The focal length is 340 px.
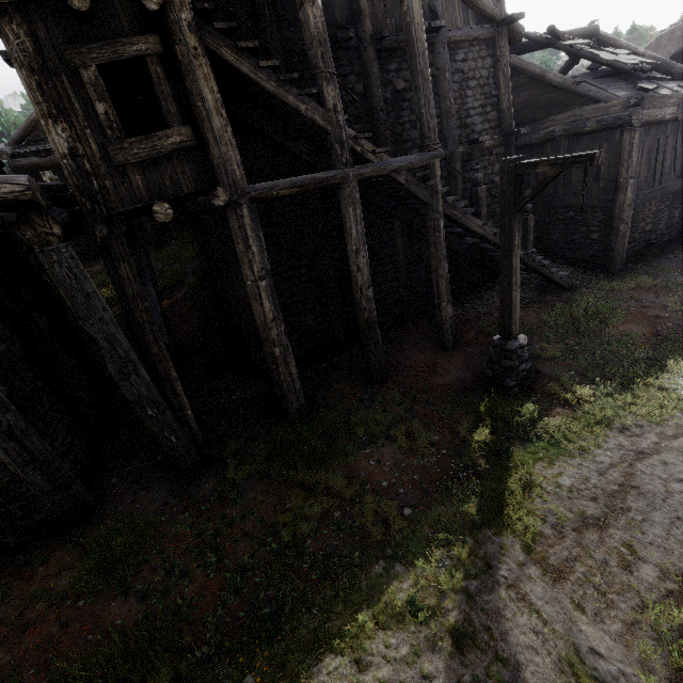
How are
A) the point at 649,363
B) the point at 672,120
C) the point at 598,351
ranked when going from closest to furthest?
the point at 649,363
the point at 598,351
the point at 672,120

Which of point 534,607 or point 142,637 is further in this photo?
point 142,637

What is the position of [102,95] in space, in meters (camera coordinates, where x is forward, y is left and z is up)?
(5.15, 3.60, 3.71)

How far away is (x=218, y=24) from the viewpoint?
17.8ft

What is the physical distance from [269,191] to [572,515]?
7.24 metres

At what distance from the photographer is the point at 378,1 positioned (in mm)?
8516

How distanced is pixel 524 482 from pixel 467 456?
1022 millimetres

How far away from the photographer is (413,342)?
1045cm

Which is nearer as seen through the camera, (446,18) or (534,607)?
(534,607)

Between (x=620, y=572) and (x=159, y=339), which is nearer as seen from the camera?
(x=620, y=572)

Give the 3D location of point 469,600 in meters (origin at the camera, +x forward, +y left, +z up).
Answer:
(4.13, -1.54, -3.13)

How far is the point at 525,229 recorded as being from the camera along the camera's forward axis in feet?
33.1

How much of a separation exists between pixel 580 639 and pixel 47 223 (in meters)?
8.61

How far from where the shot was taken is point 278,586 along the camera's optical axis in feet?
15.3

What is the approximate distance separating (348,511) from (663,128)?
52.5ft

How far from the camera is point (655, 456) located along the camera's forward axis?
550 cm

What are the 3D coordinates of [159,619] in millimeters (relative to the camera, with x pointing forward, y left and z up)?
(4312, 2298, -3511)

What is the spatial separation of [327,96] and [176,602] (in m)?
8.67

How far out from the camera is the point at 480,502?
17.7 ft

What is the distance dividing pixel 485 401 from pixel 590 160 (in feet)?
14.9

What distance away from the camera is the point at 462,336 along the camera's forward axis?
10.4 m

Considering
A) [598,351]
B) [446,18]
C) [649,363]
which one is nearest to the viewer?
[649,363]

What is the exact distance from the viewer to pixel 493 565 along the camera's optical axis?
444 centimetres
